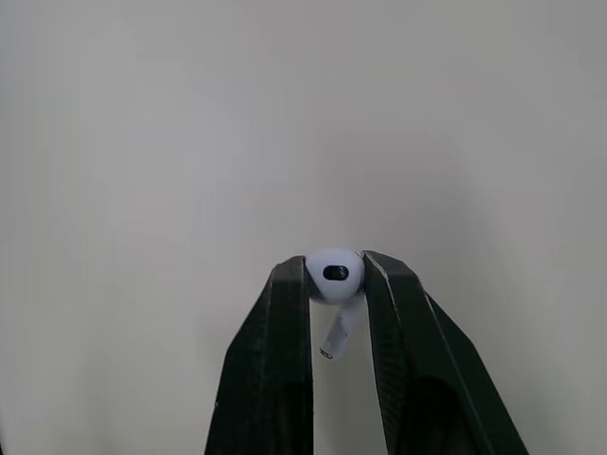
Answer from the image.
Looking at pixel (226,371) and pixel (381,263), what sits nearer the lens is pixel (226,371).
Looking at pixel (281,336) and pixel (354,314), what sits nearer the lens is pixel (281,336).
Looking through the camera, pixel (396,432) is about 6.5 centimetres away.
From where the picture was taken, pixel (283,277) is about 8.0 centimetres away.
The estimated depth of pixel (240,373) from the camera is 6.2 centimetres.
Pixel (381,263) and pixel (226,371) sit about 4.2 centimetres from each other.
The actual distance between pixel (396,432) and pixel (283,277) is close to 3.7 centimetres.
